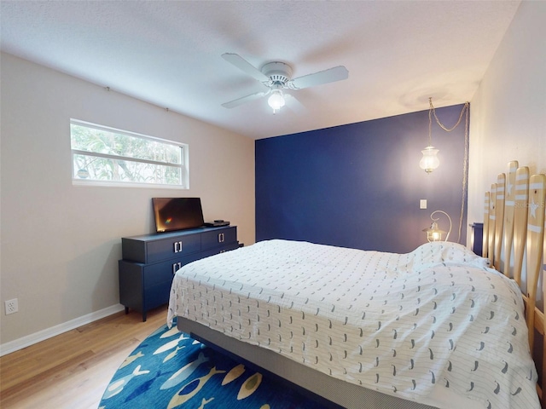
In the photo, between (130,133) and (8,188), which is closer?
(8,188)

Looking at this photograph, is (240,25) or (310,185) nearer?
(240,25)

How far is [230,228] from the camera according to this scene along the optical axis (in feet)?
11.7

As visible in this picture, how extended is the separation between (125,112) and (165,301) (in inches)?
88.9

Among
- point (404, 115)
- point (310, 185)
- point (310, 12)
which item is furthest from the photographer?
point (310, 185)

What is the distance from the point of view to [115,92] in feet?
8.48

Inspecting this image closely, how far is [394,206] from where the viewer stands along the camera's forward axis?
11.2ft

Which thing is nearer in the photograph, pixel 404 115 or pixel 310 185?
pixel 404 115

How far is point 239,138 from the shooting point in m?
4.38

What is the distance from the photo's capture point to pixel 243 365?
1751mm

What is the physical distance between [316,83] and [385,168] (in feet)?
6.91

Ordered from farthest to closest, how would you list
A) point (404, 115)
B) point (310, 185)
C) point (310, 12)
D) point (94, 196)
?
1. point (310, 185)
2. point (404, 115)
3. point (94, 196)
4. point (310, 12)

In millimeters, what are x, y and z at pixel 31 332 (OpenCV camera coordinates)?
(-2158, 1150, 2041)

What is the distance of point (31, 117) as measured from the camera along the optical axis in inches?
80.2

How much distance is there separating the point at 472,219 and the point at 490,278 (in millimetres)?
2019

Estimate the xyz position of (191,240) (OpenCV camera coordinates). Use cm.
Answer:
(-104, 46, 291)

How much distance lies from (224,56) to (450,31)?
1.59 metres

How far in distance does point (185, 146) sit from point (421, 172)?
3438 millimetres

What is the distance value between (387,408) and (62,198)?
3011 mm

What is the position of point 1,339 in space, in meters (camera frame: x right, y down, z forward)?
(-2.24, 1.12, 1.88)

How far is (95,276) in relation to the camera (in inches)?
96.6

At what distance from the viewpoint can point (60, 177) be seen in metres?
2.20

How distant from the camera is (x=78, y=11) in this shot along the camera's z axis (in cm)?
146
